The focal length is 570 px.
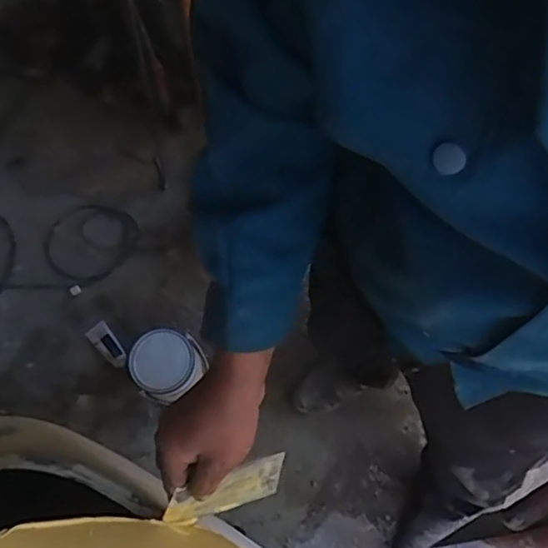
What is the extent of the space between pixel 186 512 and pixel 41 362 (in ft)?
3.33

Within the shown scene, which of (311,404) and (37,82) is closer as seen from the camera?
(311,404)

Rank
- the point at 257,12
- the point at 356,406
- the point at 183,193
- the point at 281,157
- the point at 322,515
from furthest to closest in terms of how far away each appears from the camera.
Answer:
the point at 183,193 > the point at 356,406 > the point at 322,515 > the point at 281,157 > the point at 257,12

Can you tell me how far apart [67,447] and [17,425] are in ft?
0.31

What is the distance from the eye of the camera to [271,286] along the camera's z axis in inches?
19.52

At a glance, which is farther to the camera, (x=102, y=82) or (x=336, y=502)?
(x=102, y=82)

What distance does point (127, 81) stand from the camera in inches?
61.08

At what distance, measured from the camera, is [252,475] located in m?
0.59

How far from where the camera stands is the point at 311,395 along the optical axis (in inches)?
52.39

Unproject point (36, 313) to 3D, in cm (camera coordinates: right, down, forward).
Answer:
(-61.5, 10.2, 148.4)

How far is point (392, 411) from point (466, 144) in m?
1.23

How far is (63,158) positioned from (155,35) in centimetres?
42.3

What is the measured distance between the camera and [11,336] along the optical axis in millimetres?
1471

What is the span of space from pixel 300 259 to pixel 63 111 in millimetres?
1294

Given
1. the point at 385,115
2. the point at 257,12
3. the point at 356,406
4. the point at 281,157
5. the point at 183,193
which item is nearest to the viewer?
the point at 385,115

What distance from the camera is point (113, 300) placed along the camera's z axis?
146.5 centimetres

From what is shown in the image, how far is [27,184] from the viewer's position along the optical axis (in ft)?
5.25

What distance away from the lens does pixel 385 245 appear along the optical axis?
367 millimetres

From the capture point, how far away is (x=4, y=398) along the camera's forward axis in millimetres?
1425

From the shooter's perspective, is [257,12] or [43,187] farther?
[43,187]

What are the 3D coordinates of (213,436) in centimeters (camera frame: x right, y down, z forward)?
(-5.2, 13.9, 49.1)

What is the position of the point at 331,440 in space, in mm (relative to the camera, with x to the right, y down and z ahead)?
(137, 393, 1356)

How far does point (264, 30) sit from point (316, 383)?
3.439 ft
